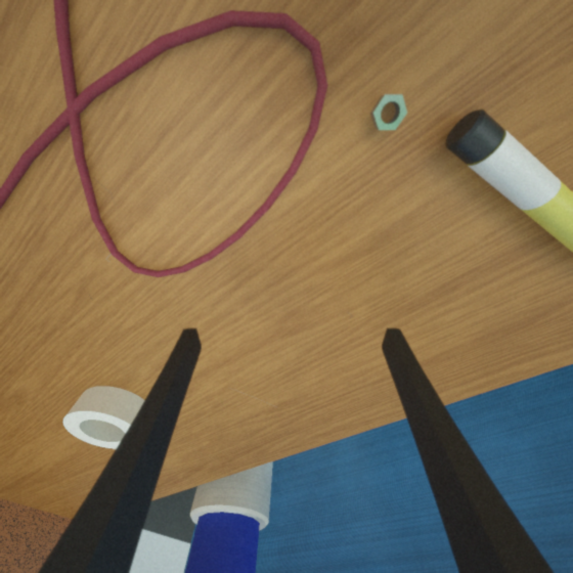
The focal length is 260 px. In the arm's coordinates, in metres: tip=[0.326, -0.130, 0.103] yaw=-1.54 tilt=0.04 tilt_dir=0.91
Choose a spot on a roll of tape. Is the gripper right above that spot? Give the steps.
Roll of tape: at (102, 408)
Spot straight below the gripper: (293, 278)
Gap right in the picture: about -0.128 m
Gap up in the picture: about -0.096 m
Picture right, in the arm's axes = (cos(yaw), sin(yaw)) = (cos(-1.54), sin(-1.54)) = (0.031, -1.000)
Picture up, in the arm's axes = (-sin(yaw), cos(yaw)) = (1.000, 0.031)
Move = gap right * picture right + gap up * picture up = -0.128 * (0.031, -1.000) + (-0.096) * (1.000, 0.031) = (-0.100, 0.125) m
New position = tip + move = (0.326, -0.130) + (-0.100, 0.125) = (0.226, -0.005) m
Distance to move = sqrt((-0.100)^2 + 0.125^2) = 0.160 m
Lined up (within 0.02 m)? 0.160 >= 0.02, so no
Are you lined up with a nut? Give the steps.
Nut: at (397, 116)
Spot straight below the gripper: (293, 278)
Gap right in the picture: about 0.034 m
Gap up in the picture: about 0.068 m
Picture right, in the arm's axes = (cos(yaw), sin(yaw)) = (cos(-1.54), sin(-1.54)) = (0.031, -1.000)
Picture up, in the arm's axes = (-sin(yaw), cos(yaw)) = (1.000, 0.031)
Move = gap right * picture right + gap up * picture up = 0.034 * (0.031, -1.000) + 0.068 * (1.000, 0.031) = (0.069, -0.032) m
New position = tip + move = (0.326, -0.130) + (0.069, -0.032) = (0.395, -0.162) m
Distance to move = sqrt(0.069^2 + (-0.032)^2) = 0.076 m
Lined up (within 0.02 m)? 0.076 >= 0.02, so no
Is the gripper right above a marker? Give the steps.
Marker: at (514, 173)
Spot straight below the gripper: (293, 278)
Gap right in the picture: about 0.074 m
Gap up in the picture: about 0.052 m
Picture right, in the arm's axes = (cos(yaw), sin(yaw)) = (cos(-1.54), sin(-1.54)) = (0.031, -1.000)
Picture up, in the arm's axes = (-sin(yaw), cos(yaw)) = (1.000, 0.031)
Move = gap right * picture right + gap up * picture up = 0.074 * (0.031, -1.000) + 0.052 * (1.000, 0.031) = (0.054, -0.072) m
New position = tip + move = (0.326, -0.130) + (0.054, -0.072) = (0.380, -0.202) m
Distance to move = sqrt(0.054^2 + (-0.072)^2) = 0.090 m
Lined up (within 0.02 m)? 0.090 >= 0.02, so no
